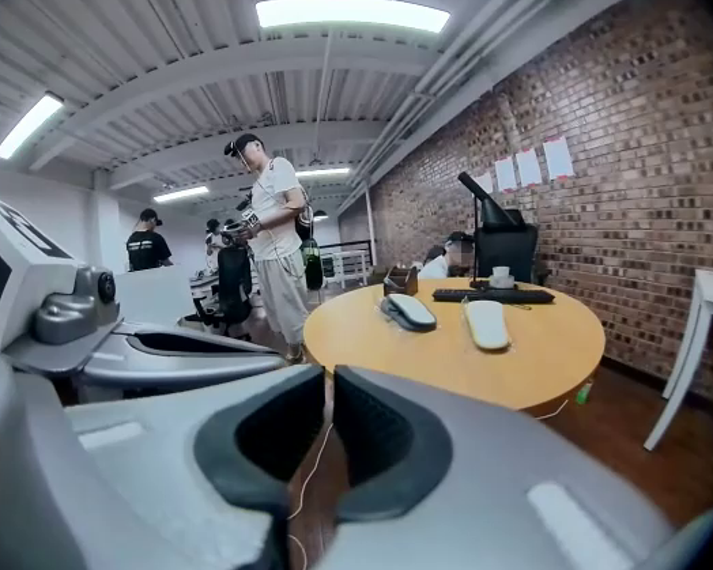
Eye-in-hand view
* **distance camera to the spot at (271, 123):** 93.3in
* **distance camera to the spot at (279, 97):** 73.6in
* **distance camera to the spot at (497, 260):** 58.7in
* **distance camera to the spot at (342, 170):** 139.0in
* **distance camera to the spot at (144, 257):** 52.0in
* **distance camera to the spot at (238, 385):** 3.0in
